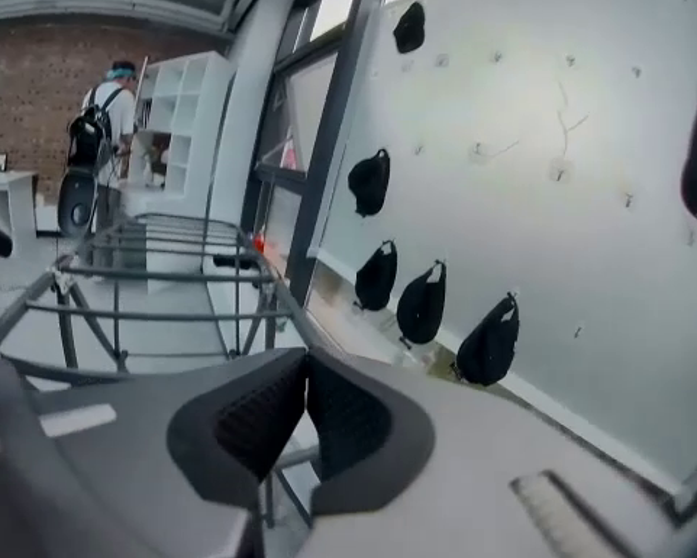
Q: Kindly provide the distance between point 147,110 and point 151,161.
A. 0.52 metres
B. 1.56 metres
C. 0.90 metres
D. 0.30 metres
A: A. 0.52 metres
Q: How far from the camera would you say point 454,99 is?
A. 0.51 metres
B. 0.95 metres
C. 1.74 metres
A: A. 0.51 metres
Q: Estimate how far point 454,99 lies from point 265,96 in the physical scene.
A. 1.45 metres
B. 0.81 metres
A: A. 1.45 metres
